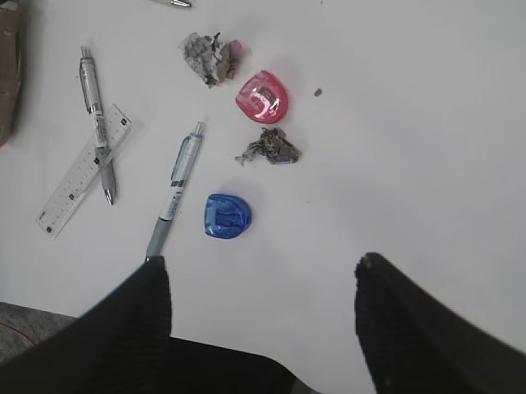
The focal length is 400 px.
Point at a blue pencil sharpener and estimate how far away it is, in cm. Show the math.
Position in the image: (227, 213)
Edge pixels: (205, 216), (251, 216)
Size in the image = 251 - 205 = 46 px
Actual size ≈ 4.1 cm
Distance from the camera = focal length × actual size / size in the image = 400 × 4.1 / 46 = 35.7 cm
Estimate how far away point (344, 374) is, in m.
0.351
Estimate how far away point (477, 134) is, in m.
0.304
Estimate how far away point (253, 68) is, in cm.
34.3
